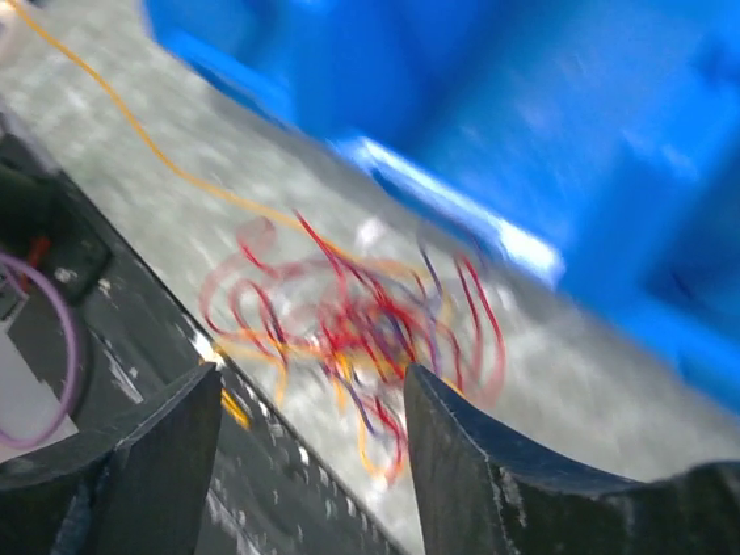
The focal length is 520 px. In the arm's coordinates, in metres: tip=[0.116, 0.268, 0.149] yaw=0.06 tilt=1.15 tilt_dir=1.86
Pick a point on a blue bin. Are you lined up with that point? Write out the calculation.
Blue bin: pixel (558, 130)
Going straight down, the gripper lands at: (438, 399)
Error right in the image ≈ 0.069 m
Error up in the image ≈ 0.136 m
Image right, in the arm's axes = (cos(yaw), sin(yaw)) = (cos(0.06), sin(0.06)) = (0.998, 0.060)
Image up, in the arm's axes = (-sin(yaw), cos(yaw)) = (-0.060, 0.998)
Move = error right * image right + error up * image up = 0.069 * (0.998, 0.060) + 0.136 * (-0.060, 0.998) = (0.061, 0.140) m
New position = tip + move = (0.116, 0.268) + (0.061, 0.140) = (0.177, 0.408) m
Distance to move = sqrt(0.061^2 + 0.140^2) = 0.153 m
Lined up (within 0.02 m)? 0.153 >= 0.02, so no
